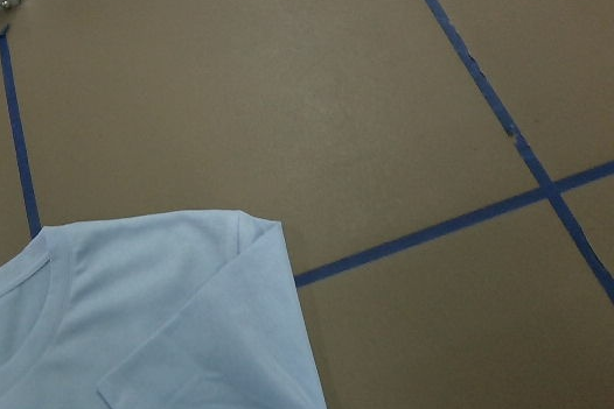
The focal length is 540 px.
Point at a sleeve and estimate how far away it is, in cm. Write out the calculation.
Position in the image: (225, 373)
Edge pixels: (109, 403), (307, 340)
Size in the image = sqrt((307 - 109)**2 + (403 - 340)**2) = 208 px
Real size ~ 15.1 cm
Depth = focal length * real size / size in the image = 540 * 15.1 / 208 = 39.2 cm
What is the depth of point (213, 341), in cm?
39.9
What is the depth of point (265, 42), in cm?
50.0
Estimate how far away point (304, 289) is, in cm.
40.8
